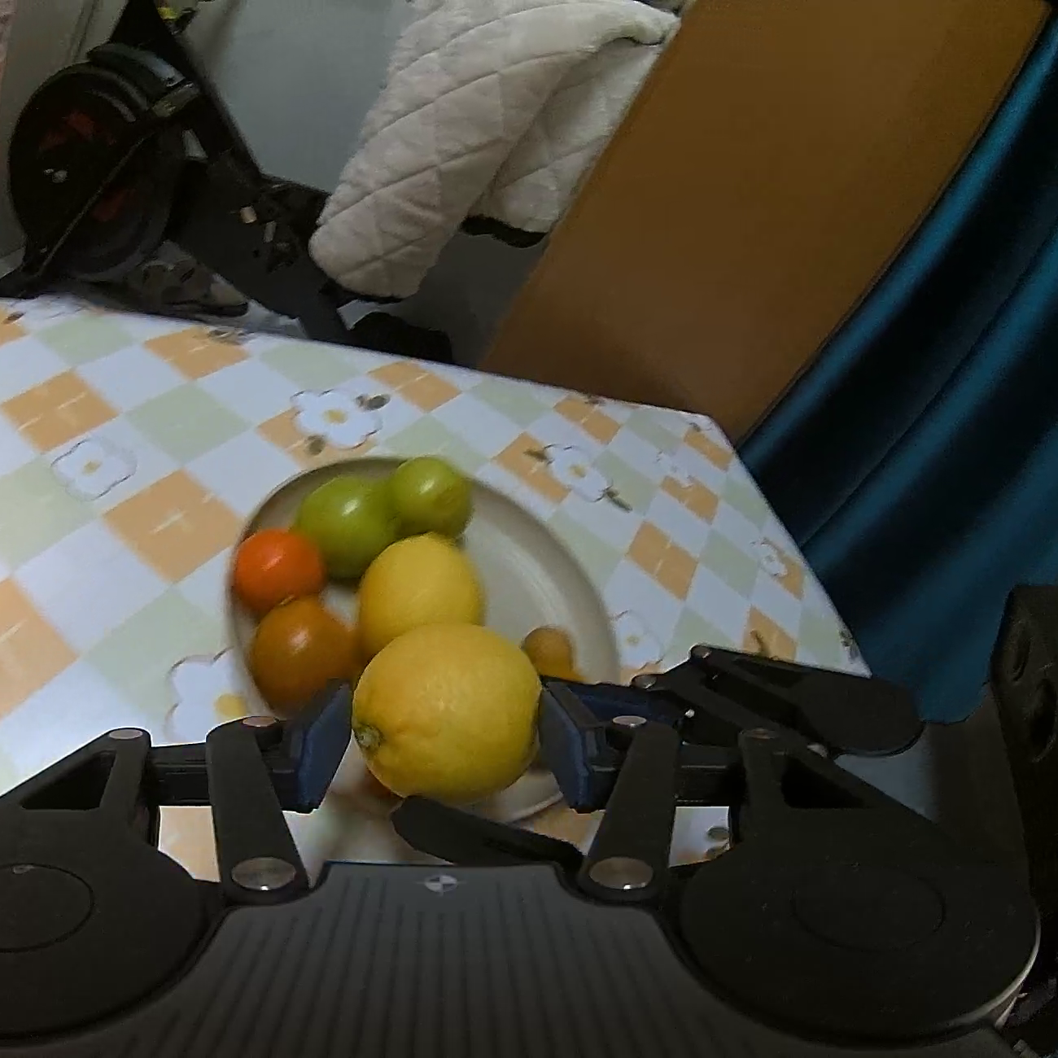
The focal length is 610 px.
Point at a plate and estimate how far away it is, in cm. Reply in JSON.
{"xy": [535, 582], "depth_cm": 33.8}
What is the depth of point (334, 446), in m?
0.36
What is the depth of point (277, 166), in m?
1.06
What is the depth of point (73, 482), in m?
0.27
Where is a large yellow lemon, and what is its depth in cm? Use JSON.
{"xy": [444, 703], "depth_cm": 15.4}
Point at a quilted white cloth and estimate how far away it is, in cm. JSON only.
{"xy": [498, 104], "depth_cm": 55.2}
